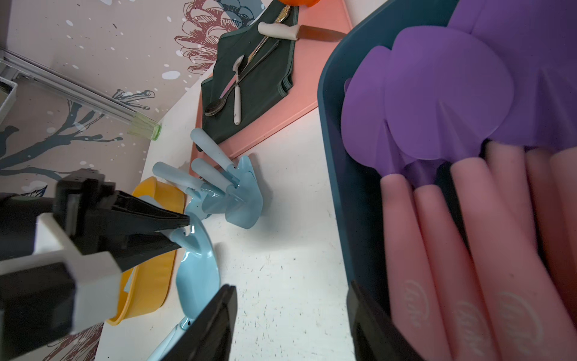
the point at <100, 113>-the point at <412, 335> closer to camera - the point at <412, 335>
camera range gap the point at <196, 70> over the point at <422, 24> - 47.0 cm
depth to the point at <281, 24> - 34.1 cm
which farther the point at <278, 304> or the point at <166, 17> - the point at <166, 17>
